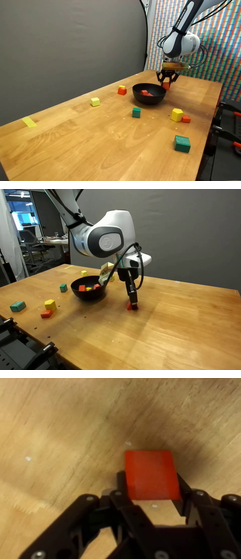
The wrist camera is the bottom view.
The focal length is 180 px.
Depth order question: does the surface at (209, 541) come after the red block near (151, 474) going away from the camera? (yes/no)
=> no
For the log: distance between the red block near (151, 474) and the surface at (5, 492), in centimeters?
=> About 14.4 cm.
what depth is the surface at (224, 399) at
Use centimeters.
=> Maybe 14.3 cm.
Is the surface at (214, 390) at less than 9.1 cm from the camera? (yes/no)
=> no
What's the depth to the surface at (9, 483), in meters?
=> The surface at (9, 483) sits about 0.176 m away.
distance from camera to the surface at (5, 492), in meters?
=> About 0.180 m from the camera.
